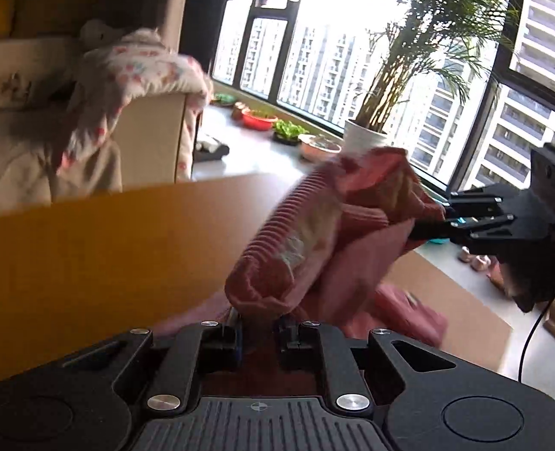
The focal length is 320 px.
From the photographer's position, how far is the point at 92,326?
242mm

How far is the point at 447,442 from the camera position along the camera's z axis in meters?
0.05

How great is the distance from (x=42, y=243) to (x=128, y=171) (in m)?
0.61

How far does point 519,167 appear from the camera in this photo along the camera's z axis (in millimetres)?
1644

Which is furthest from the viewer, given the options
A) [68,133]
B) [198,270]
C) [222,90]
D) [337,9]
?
[222,90]

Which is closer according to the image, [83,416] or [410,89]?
[83,416]

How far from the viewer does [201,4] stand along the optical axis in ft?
3.65

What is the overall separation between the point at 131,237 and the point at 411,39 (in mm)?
2106

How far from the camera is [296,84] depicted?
2869 mm

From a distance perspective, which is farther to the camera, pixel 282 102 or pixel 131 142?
pixel 282 102

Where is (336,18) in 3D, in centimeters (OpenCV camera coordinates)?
(52.9, -177.1, 231.1)

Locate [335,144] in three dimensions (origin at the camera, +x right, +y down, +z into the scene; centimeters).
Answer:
(46.7, -65.3, 251.6)

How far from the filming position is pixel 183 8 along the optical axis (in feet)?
3.25

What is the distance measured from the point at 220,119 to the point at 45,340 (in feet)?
9.69

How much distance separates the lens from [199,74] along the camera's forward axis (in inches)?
34.06

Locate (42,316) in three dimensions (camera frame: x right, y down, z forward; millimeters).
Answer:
(-215, 83, 229)

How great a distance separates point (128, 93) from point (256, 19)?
3.02 meters

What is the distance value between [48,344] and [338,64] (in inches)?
110.23

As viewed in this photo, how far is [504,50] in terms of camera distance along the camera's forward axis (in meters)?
1.41

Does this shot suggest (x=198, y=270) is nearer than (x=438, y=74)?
Yes

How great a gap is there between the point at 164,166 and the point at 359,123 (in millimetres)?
1527

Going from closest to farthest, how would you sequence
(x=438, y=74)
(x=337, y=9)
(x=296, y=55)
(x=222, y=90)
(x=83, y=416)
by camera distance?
1. (x=83, y=416)
2. (x=438, y=74)
3. (x=337, y=9)
4. (x=296, y=55)
5. (x=222, y=90)

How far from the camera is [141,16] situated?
3.356 ft
